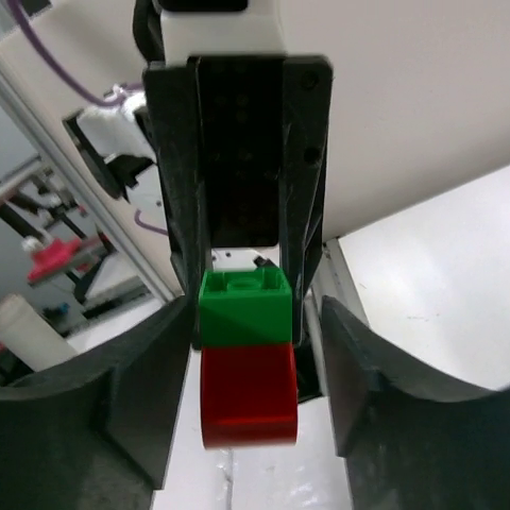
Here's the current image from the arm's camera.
**Question:** Estimate how far from the lens the joined green-red-green lego at x=244, y=305 is. I need it in inches. Format: JSON
**Answer:** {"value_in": 5.5}

